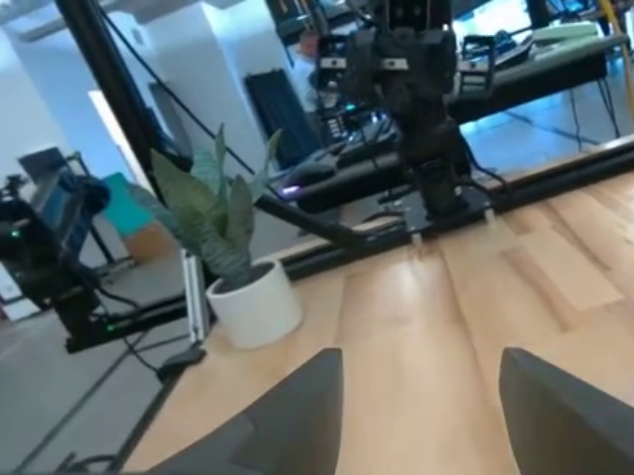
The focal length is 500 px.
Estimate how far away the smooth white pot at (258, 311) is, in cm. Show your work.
Actual size ≈ 9.0 cm
Opposite edges: (220, 323), (292, 289)
Size in the image = sqrt((292 - 220)^2 + (323 - 289)^2) = 80 px
Distance = focal length * actual size / size in the image = 500 * 9.0 / 80 = 56.2 cm
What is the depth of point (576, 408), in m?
0.075
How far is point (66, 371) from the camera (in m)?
3.090
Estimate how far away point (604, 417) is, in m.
0.072
